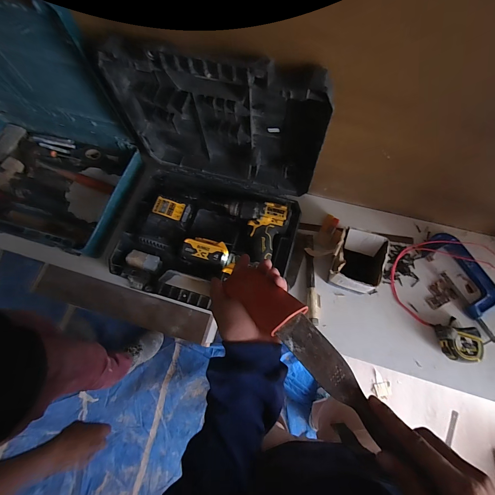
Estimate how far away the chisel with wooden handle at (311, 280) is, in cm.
69.0
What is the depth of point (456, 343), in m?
0.58
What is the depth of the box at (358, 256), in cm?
65.6
